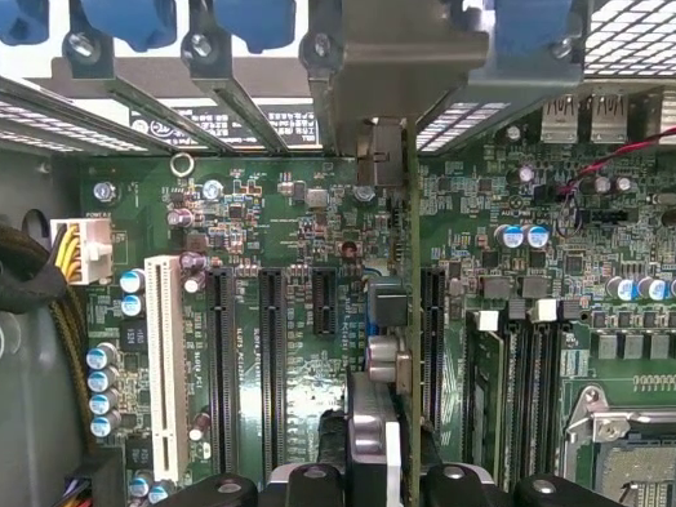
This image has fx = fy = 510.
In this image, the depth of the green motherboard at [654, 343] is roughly 19.4 cm.
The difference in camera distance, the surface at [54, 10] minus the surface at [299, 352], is -11.7 cm.
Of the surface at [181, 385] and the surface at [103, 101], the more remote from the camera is the surface at [181, 385].
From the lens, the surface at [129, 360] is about 19.9 cm away.
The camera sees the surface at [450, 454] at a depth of 20.2 cm.
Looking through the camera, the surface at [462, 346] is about 20.0 cm away.
